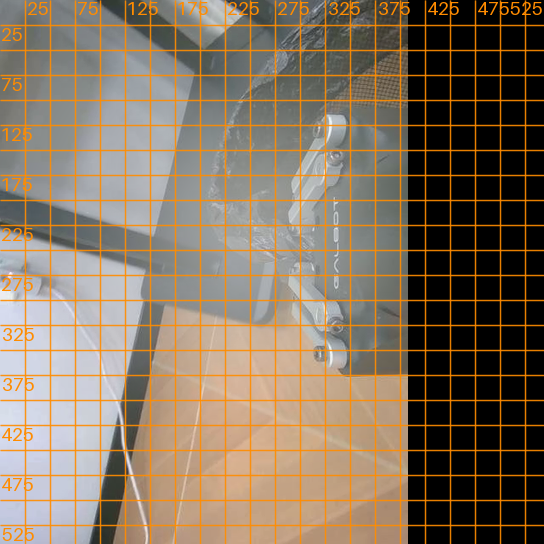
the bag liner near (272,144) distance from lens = 27.9 cm
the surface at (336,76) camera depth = 24.7 cm
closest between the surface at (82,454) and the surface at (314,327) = The surface at (314,327)
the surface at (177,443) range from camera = 71.5 cm
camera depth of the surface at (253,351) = 61.2 cm
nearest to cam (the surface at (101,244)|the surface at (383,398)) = The surface at (383,398)
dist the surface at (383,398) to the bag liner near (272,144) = 34.3 cm
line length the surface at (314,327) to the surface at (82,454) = 81.9 cm
